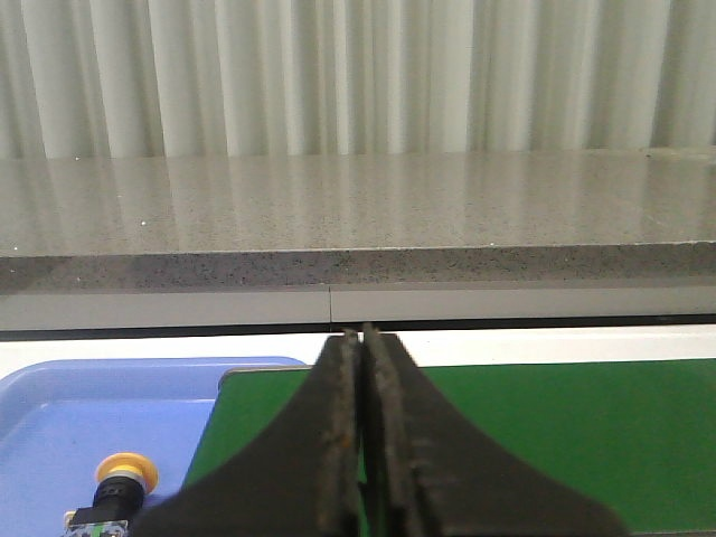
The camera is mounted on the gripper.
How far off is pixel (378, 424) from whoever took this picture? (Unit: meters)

0.090 meters.

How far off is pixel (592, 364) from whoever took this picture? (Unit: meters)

0.390 meters.

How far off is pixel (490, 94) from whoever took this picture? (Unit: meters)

1.062 meters.

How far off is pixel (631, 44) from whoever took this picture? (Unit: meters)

1.015 meters.

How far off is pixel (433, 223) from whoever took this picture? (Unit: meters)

0.647 meters.

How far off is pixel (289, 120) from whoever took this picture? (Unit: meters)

1.085 meters.

